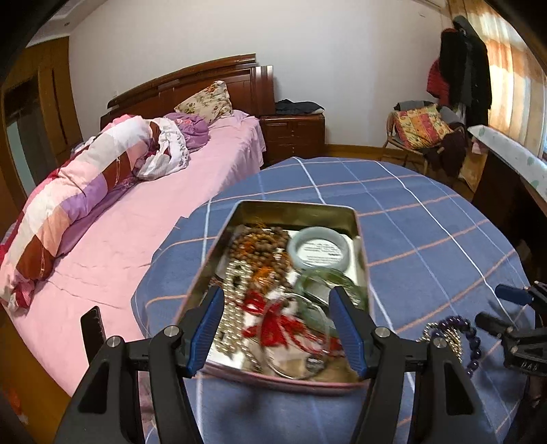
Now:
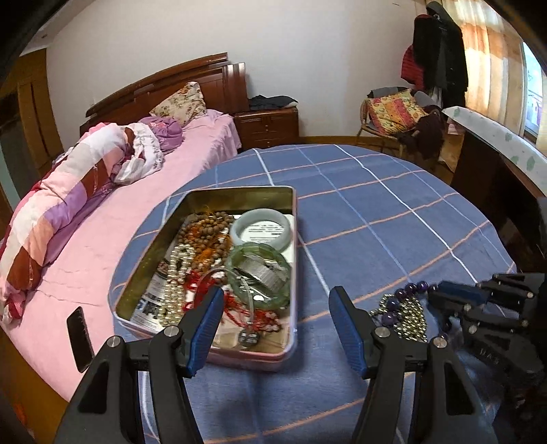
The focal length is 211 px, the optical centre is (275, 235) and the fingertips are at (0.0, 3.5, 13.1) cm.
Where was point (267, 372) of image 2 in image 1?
[336, 401]
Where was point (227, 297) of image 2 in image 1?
[292, 322]
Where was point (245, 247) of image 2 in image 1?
[317, 271]
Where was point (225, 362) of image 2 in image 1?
[291, 389]
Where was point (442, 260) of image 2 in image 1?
[477, 288]
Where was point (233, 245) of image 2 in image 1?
[293, 265]
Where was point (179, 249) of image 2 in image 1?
[234, 265]
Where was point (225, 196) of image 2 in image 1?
[278, 209]
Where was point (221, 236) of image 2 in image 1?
[277, 254]
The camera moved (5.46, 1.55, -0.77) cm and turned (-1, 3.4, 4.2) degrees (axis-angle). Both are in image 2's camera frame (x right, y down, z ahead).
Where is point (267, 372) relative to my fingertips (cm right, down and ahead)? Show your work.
Same point in image 1: (336, 401)
Lens distortion: too large to triangulate
Estimated depth ~ 14.1 cm
Right of the camera ~ -0.6 cm
Down from the camera ~ 10.8 cm
Offset = (right, down, depth) - fingertips = (-0.6, 10.8, 14.1) - (0.0, 3.5, 13.1) = (-0.6, 7.3, 1.0) cm
Between the fingers? no
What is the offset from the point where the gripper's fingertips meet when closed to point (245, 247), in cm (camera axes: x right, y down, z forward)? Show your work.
Same point in image 1: (317, 271)
Lens distortion: small
Corrected for the turn = (317, 271) rotated by (1, -3.4, -4.2) degrees = (306, 264)
Shift in x = 306 - 245 = 61 px
Pixels from centre = 306 - 275 = 31 px
Depth = (focal length * move right - pixels from centre * move ahead) / shift = (211 * 5.46 - 31 * (-0.77)) / 61 = (1152.06 - (-23.87)) / 61 = 1175.93 / 61 = 19.3 cm
Right of the camera = (x - centre x) * depth / focal length = (245 - 275) * 19.3 / 211 = -2.7 cm
Down from the camera = (y - centre y) * depth / focal length = (247 - 235) * 19.3 / 211 = 1.1 cm
Offset = (right, down, depth) - fingertips = (-2.7, 1.1, 19.3) - (0.0, 3.5, 13.1) = (-2.7, -2.4, 6.2) cm
Between the fingers? no
